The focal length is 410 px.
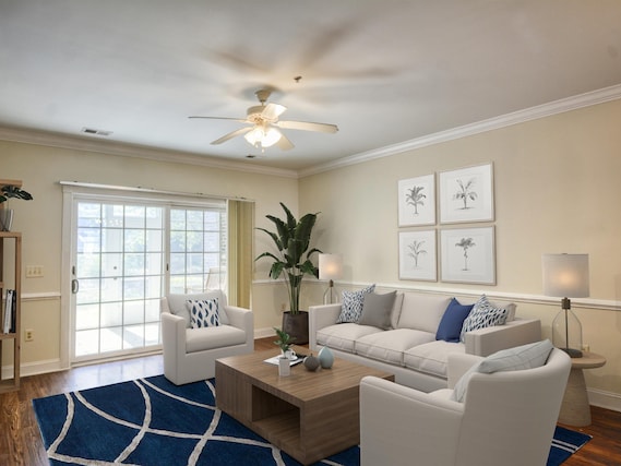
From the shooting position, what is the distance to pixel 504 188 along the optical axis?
4150 mm

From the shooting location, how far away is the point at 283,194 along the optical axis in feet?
21.5

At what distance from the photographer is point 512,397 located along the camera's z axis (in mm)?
1790

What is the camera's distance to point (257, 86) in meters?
3.25

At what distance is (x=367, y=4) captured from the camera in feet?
7.18

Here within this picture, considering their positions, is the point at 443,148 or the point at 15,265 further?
the point at 443,148

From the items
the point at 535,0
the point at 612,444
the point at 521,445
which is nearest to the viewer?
the point at 521,445

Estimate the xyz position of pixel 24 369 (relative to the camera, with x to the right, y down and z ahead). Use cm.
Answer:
(-309, 147, 432)

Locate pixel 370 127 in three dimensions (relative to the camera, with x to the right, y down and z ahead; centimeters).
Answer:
(63, -112, 438)

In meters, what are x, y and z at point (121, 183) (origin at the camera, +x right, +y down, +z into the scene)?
(-2.35, -0.61, 5.02)

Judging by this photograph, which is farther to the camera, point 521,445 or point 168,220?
point 168,220

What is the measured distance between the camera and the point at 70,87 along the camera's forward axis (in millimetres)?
3201

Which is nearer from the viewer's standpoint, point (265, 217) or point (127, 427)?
point (127, 427)

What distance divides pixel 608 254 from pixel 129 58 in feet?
13.1

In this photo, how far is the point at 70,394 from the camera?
12.2 ft

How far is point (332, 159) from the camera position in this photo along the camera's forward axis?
5920mm

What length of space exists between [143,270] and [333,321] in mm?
2520

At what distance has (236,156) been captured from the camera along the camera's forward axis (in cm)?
564

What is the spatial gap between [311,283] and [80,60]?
4.44 metres

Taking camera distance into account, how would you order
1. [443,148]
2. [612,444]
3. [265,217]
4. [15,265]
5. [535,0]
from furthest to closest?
1. [265,217]
2. [443,148]
3. [15,265]
4. [612,444]
5. [535,0]

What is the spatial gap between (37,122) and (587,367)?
5297mm

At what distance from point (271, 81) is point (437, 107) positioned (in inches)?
63.2

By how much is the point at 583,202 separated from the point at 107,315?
519cm
